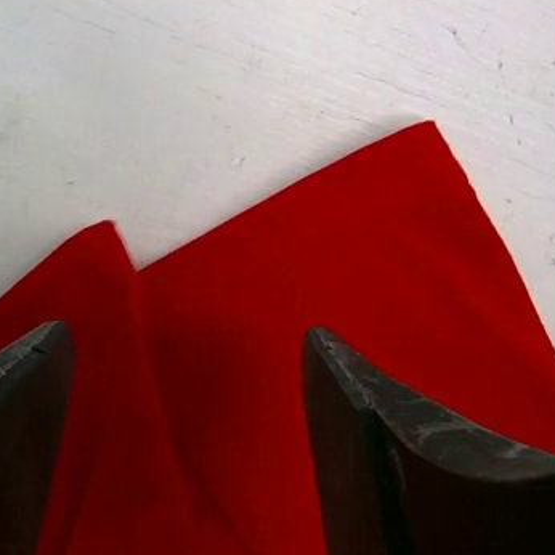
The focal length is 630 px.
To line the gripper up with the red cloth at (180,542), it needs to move 0.002 meters to the left.
